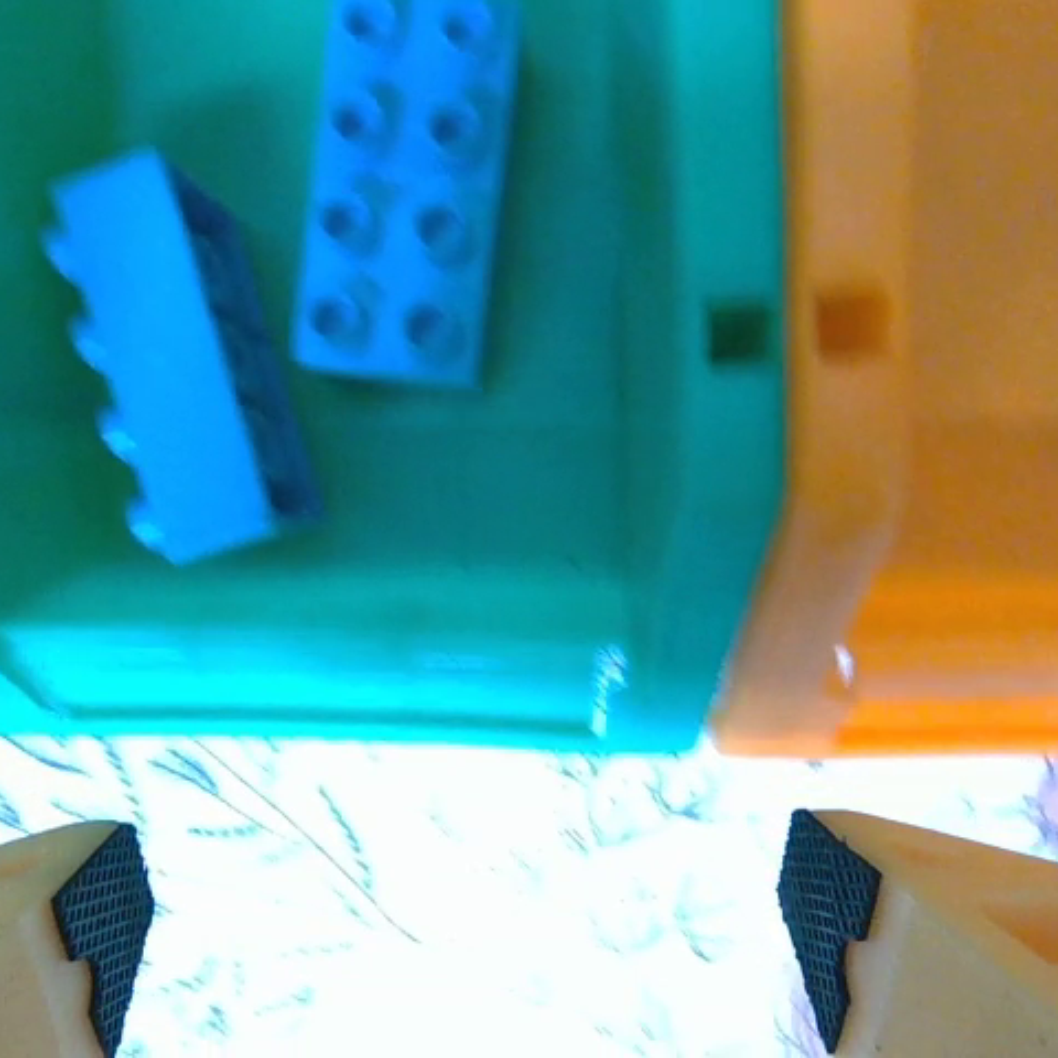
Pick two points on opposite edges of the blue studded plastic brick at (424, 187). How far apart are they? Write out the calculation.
True size ≈ 3.1 cm
Edges: (316, 175), (502, 197)
Size in pixels = sqrt((502 - 316)^2 + (197 - 175)^2) = 187 px
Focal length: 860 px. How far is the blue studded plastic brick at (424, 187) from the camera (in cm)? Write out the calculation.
Distance = focal length * true size / size in pixels = 860 * 3.1 / 187 = 14.3 cm
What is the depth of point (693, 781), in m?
0.163
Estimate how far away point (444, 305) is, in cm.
14.0
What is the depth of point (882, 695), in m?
0.116
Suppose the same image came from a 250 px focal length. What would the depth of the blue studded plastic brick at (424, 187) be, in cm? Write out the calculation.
Distance = focal length * true size / size in pixels = 250 * 3.1 / 187 = 4.1 cm
